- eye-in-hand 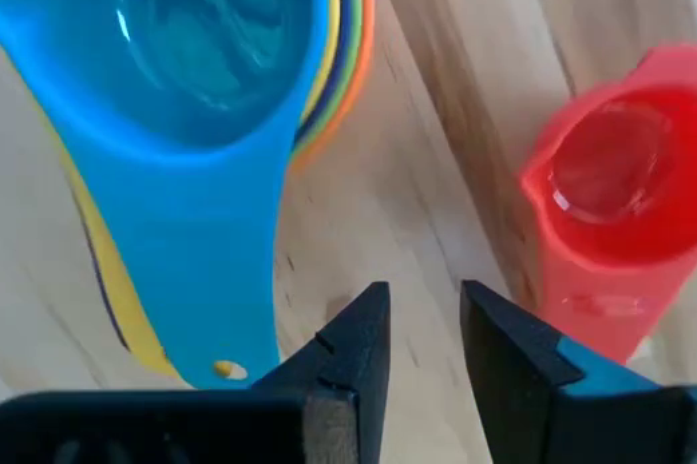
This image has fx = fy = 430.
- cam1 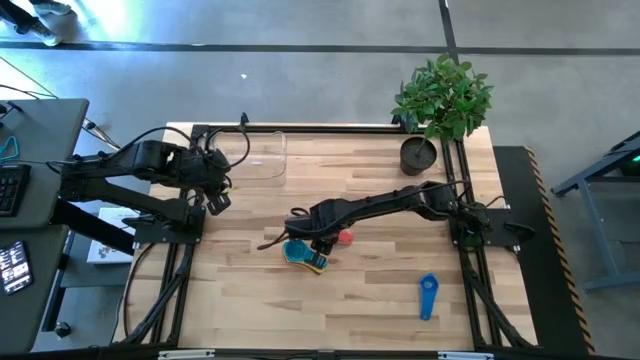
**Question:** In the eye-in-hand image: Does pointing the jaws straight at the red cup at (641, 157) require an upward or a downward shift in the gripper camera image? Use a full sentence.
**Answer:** To be aimed dead at the red cup at (641, 157), I should move in my camera view up.

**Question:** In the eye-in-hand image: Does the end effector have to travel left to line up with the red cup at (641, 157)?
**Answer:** No

